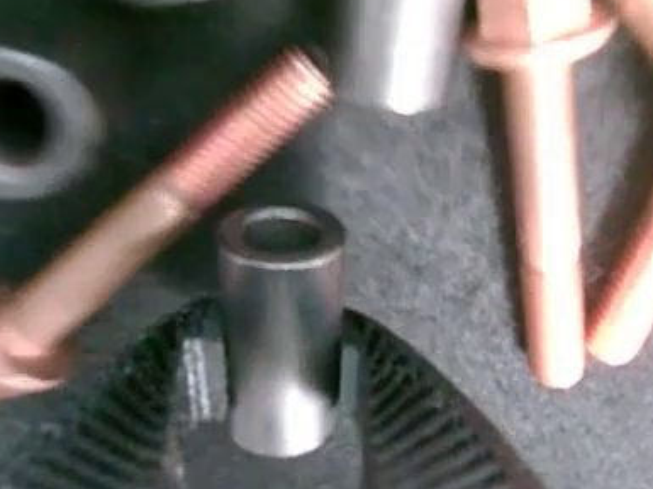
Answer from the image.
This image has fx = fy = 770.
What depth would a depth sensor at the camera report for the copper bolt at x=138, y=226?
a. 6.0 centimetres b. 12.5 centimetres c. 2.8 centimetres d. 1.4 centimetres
b. 12.5 centimetres
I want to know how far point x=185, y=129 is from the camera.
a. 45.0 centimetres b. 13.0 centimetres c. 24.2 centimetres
b. 13.0 centimetres
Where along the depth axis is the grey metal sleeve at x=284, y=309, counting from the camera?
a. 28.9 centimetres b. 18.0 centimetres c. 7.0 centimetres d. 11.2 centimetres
d. 11.2 centimetres
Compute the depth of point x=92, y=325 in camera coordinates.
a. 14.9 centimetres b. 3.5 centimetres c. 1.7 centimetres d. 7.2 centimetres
a. 14.9 centimetres
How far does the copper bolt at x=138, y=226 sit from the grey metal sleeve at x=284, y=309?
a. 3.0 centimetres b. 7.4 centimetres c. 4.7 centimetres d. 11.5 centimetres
a. 3.0 centimetres
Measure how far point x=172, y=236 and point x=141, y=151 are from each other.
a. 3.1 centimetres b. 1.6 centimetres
b. 1.6 centimetres
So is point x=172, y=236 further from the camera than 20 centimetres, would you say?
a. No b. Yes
a. No
